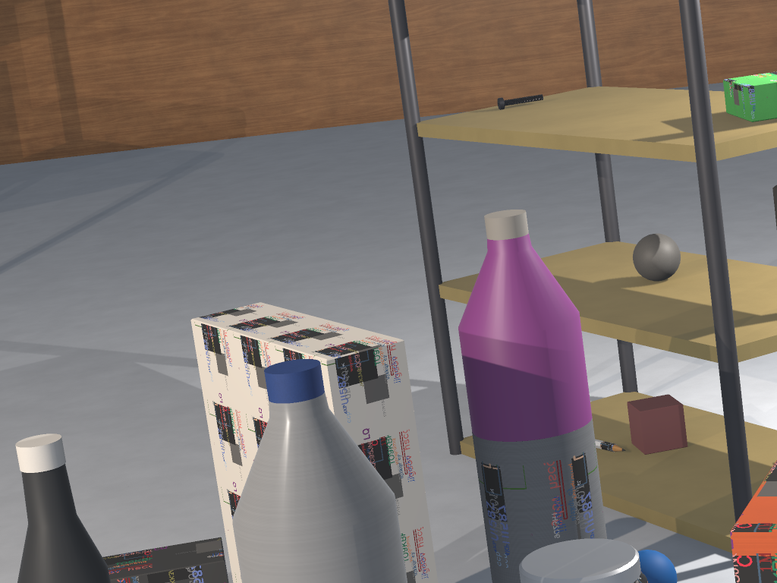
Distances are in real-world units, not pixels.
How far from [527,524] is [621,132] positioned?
0.373 meters

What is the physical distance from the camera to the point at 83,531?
4.311 ft

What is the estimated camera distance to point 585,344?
2337 mm

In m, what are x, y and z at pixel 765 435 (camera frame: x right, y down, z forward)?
(0.345, 0.132, 1.843)

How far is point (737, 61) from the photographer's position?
181.85 inches

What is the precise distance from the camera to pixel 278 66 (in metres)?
4.837

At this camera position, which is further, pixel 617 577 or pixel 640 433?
pixel 640 433

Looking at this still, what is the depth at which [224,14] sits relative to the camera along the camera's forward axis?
4.834m

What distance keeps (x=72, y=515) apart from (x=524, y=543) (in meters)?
0.332

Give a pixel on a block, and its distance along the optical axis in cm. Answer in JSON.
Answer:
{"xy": [657, 424], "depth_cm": 183.2}

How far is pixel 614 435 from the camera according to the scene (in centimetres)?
191.0

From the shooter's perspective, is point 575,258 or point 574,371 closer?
point 574,371

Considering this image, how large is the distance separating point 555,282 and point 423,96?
3.379m

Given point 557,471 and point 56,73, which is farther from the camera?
point 56,73

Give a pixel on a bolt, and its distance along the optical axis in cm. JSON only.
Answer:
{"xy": [517, 101], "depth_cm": 191.2}

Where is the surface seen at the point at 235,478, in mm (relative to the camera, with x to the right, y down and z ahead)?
(-101, 123, 1326)

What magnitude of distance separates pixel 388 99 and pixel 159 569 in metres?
3.364

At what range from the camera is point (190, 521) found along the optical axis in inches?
73.65

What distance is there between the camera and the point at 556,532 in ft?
4.710
